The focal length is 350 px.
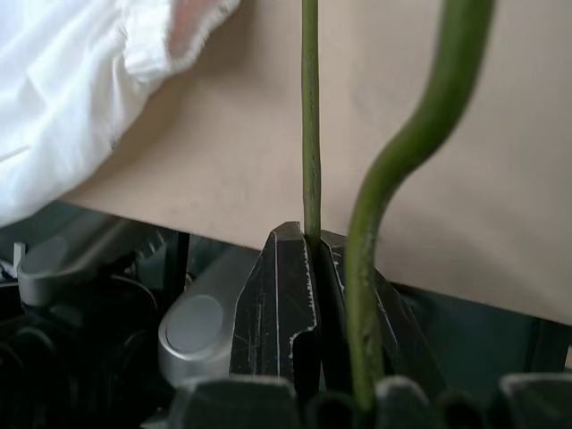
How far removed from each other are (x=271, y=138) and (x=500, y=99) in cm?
7.2

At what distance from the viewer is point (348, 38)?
0.11 metres

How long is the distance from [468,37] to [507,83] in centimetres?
5.9

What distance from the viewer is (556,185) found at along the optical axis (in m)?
0.09

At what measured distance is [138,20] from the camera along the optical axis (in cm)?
12.9

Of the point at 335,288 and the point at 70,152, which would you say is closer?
the point at 335,288

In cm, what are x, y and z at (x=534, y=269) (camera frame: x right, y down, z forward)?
(7.1, 1.6, 9.9)

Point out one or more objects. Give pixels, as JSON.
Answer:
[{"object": "thin wire", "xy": [309, 115]}]

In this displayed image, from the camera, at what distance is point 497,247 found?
10.2 cm

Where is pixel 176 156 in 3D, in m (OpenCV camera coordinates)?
(-0.044, -0.023, 0.148)

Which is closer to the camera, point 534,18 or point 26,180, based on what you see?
point 534,18

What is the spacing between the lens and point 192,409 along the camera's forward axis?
0.148 feet

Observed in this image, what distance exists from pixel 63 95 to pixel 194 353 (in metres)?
0.22

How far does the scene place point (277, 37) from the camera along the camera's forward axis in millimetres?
120

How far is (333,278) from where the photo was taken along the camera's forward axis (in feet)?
0.22

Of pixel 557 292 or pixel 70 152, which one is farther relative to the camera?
pixel 70 152

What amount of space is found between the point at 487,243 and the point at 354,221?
63 millimetres

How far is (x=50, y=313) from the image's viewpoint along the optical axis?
1.134 feet
